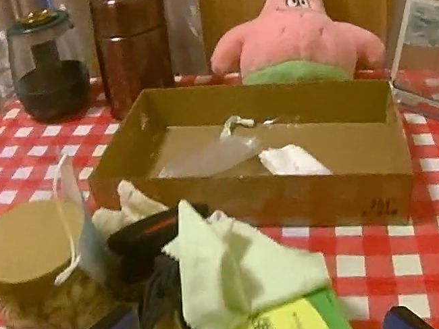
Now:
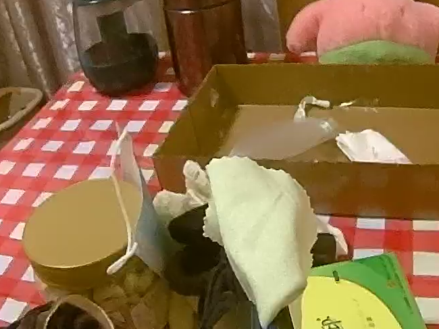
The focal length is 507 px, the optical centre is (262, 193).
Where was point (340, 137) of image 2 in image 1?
[264, 153]
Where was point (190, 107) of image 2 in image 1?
[122, 131]
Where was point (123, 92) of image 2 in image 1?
[57, 118]
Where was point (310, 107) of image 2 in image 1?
[235, 126]
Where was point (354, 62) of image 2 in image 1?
[276, 82]
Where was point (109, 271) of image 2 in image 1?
[56, 282]
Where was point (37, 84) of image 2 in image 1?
out of view
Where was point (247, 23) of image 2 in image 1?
[174, 46]
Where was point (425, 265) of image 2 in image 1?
[348, 267]
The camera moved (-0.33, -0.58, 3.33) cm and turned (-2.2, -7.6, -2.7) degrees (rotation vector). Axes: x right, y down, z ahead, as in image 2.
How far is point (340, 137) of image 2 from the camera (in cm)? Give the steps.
In image 1: (264, 153)
Lens distortion: small
Corrected for the turn = (264, 153) rotated by (2.2, 7.6, 2.7) degrees = (334, 135)
Disparity in x = 334 − 340 = -6 px, too small to triangulate
Estimated depth ≈ 54.4 cm
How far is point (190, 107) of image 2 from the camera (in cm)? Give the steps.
In image 1: (122, 131)
Lens distortion: too large to triangulate
Estimated depth ≈ 57.8 cm
